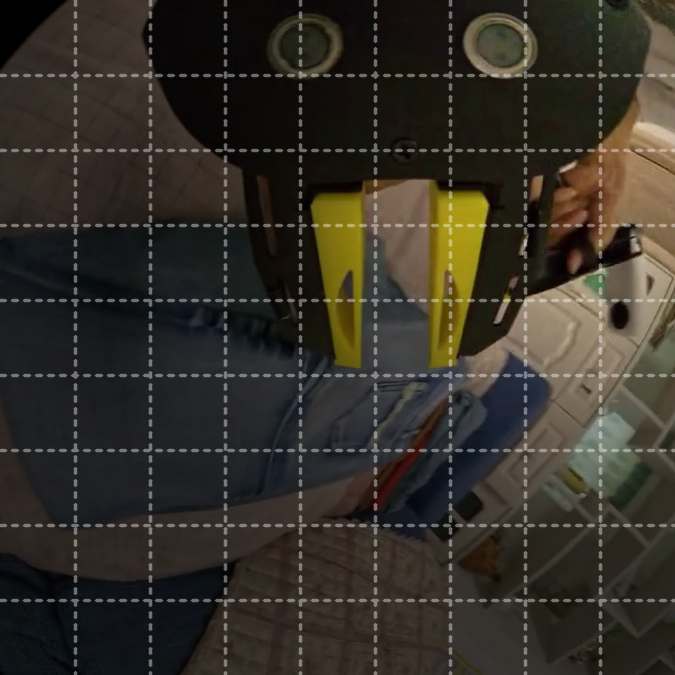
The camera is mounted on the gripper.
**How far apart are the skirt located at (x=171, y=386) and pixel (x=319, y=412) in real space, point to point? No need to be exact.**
About 21 cm, straight-line.

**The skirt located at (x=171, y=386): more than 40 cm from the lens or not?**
no

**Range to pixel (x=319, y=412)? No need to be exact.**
Its depth is about 38 cm.

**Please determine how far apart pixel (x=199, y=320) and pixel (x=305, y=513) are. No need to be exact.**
Looks like 52 cm.

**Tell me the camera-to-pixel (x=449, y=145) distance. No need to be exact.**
Somewhere near 4 cm.

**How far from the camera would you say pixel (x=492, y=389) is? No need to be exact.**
Its depth is about 99 cm.

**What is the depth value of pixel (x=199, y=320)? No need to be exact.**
It's roughly 21 cm from the lens.

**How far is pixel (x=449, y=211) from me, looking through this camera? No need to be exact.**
The depth is 6 cm.

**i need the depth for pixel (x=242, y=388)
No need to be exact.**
I'd say 28 cm.

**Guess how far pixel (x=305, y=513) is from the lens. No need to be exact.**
About 54 cm.

